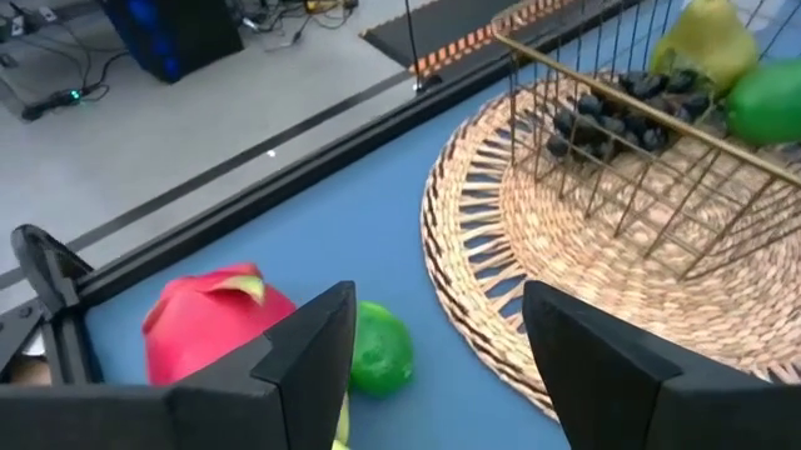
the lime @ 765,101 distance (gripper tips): 0.365 m.
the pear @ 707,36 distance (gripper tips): 0.380 m.
